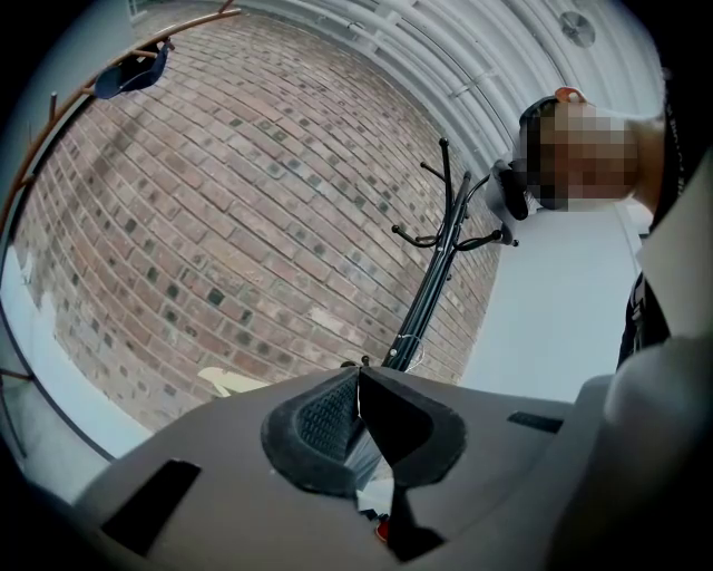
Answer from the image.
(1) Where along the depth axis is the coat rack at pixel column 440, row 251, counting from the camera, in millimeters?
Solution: 351 millimetres.
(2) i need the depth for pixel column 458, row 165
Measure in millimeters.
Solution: 891 millimetres.
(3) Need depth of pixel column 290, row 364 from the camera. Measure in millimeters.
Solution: 478 millimetres.
